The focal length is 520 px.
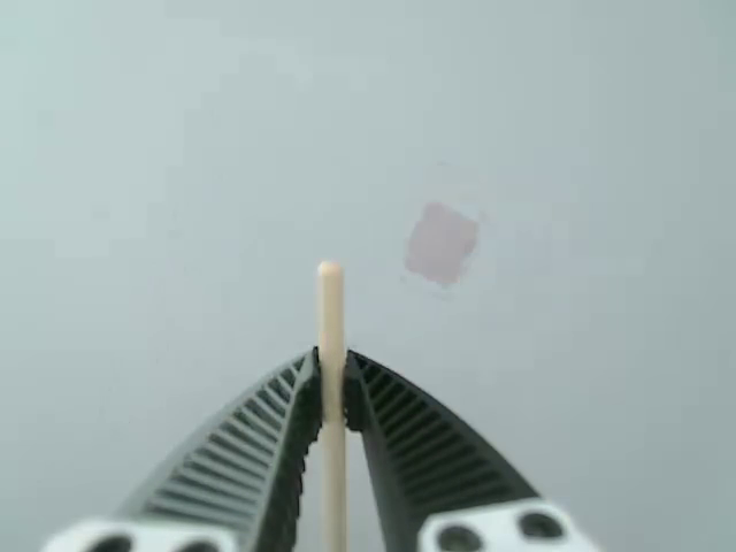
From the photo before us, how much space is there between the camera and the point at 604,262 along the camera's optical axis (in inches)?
16.93

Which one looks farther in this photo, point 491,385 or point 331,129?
point 491,385

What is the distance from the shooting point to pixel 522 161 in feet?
1.312

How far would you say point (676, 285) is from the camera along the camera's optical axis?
1.464 feet

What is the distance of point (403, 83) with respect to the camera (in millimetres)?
370

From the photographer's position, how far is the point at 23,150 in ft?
1.059

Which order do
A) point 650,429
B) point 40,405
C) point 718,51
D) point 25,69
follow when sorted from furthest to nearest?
point 650,429
point 718,51
point 40,405
point 25,69

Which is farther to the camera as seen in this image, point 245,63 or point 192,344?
point 192,344

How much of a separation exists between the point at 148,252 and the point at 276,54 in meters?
0.161

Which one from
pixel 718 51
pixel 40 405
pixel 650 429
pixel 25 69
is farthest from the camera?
pixel 650 429

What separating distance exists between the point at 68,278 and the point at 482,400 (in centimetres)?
32.8

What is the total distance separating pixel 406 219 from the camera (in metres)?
0.402

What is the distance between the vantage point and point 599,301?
0.437 m

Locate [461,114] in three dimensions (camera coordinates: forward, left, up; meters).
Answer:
(0.383, -0.071, 0.119)

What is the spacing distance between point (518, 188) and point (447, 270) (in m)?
0.084

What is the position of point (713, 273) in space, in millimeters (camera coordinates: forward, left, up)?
(449, -300, 2)

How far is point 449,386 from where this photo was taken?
1.412 ft

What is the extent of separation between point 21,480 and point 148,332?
14.0 cm

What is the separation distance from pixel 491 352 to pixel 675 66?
265 mm

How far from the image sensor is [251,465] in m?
0.090

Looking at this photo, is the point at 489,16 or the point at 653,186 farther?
the point at 653,186

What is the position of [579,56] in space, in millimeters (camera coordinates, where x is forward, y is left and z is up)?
(388, -159, 163)

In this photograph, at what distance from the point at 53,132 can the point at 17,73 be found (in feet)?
0.125
